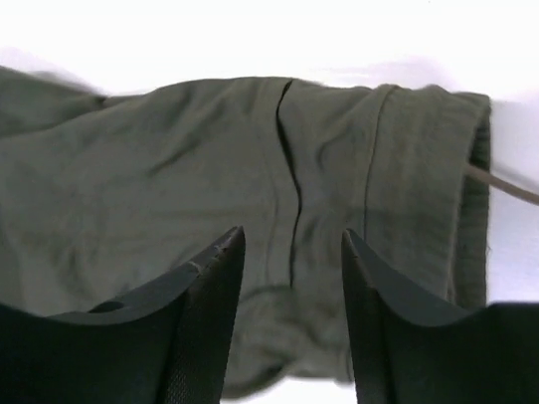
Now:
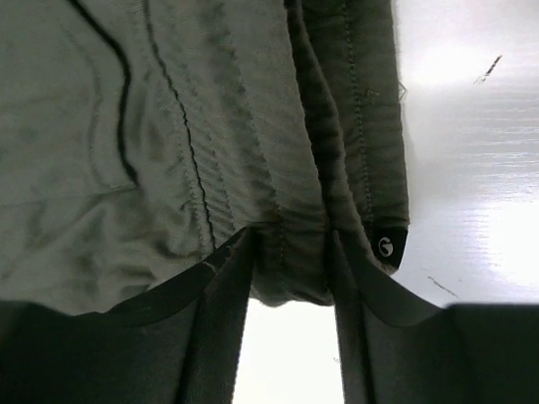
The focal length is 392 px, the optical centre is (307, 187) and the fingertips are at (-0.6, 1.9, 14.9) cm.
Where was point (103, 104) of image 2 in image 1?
[279, 226]
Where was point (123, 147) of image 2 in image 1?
[293, 258]
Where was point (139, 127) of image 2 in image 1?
[304, 246]
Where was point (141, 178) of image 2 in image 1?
[296, 281]
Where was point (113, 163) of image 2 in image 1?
[282, 267]
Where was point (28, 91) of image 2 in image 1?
[220, 205]
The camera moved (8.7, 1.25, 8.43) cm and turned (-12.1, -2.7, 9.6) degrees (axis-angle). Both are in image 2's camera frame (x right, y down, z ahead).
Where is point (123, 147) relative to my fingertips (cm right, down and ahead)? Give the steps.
Match in image 1: (293, 258)
Lens distortion: small
Without the rotation = (293, 258) rotated by (12.1, 2.7, -9.6) degrees = (317, 175)
Parallax in x = 317 - 123 = 194 px
Pixels from centre = 317 - 307 = 10 px
Depth = (focal length * move right - pixels from centre * move ahead) / parallax = (392 * 8.7 - 10 * 8.43) / 194 = (3410.4 - 84.3) / 194 = 3326.1 / 194 = 17.1 cm
Right of the camera = (x - centre x) * depth / focal length = (123 - 307) * 17.1 / 392 = -8.0 cm
Down from the camera = (y - centre y) * depth / focal length = (147 - 187) * 17.1 / 392 = -1.7 cm
Offset = (right, down, depth) - fingertips = (-8.0, -1.7, 17.1) - (-0.6, 1.9, 14.9) = (-7.4, -3.6, 2.2) cm
Would closing now pinch that exact spot? no
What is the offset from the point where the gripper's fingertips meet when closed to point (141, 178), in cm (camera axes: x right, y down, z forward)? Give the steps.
Match in image 1: (296, 281)
Lens distortion: small
Without the rotation = (296, 281) rotated by (12.1, 2.7, -9.6) degrees = (323, 196)
Parallax in x = 323 - 141 = 182 px
Pixels from centre = 323 - 307 = 16 px
Depth = (focal length * move right - pixels from centre * move ahead) / parallax = (392 * 8.7 - 16 * 8.43) / 182 = (3410.4 - 134.88) / 182 = 3275.52 / 182 = 18.0 cm
Right of the camera = (x - centre x) * depth / focal length = (141 - 307) * 18.0 / 392 = -7.6 cm
Down from the camera = (y - centre y) * depth / focal length = (178 - 187) * 18.0 / 392 = -0.4 cm
Offset = (right, down, depth) - fingertips = (-7.6, -0.4, 18.0) - (-0.6, 1.9, 14.9) = (-7.0, -2.3, 3.1) cm
Would closing now pinch that exact spot? no
